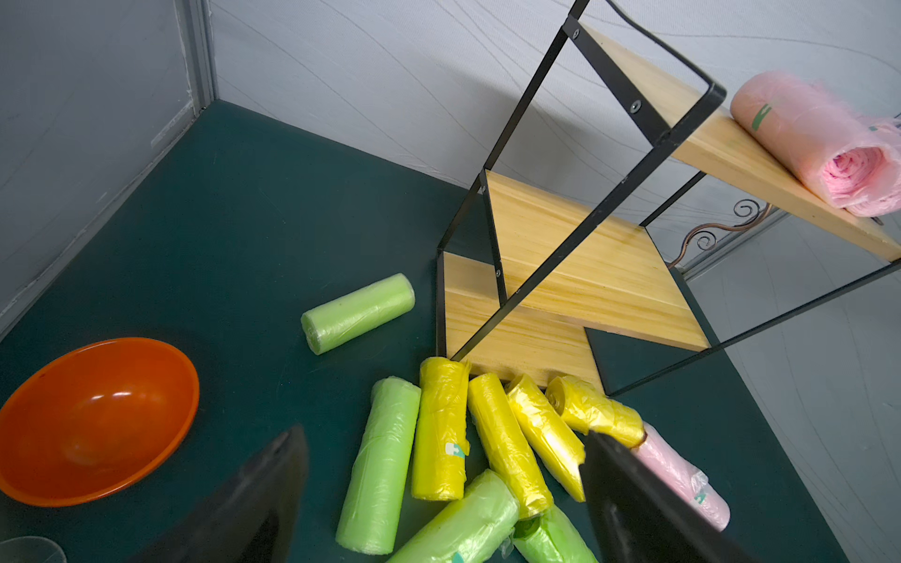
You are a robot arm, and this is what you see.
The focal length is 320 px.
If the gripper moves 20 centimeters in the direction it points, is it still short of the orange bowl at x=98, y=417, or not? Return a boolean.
false
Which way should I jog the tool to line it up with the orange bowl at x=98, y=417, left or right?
left
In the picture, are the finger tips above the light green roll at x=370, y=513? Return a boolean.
true
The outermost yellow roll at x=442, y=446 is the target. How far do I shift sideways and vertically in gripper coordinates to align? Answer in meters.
left 0.004 meters, then down 0.206 meters
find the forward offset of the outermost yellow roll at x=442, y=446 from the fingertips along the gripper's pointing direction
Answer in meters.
0.150 meters
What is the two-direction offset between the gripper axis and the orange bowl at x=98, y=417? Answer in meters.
left 0.284 meters, then down 0.127 meters
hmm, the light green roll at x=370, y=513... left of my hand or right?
left
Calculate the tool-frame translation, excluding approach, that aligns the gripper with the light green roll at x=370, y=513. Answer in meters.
left 0.066 meters, then down 0.212 meters
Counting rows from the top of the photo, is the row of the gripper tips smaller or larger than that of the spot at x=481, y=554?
smaller
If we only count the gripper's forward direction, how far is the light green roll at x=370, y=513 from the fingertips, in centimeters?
9.5 centimeters
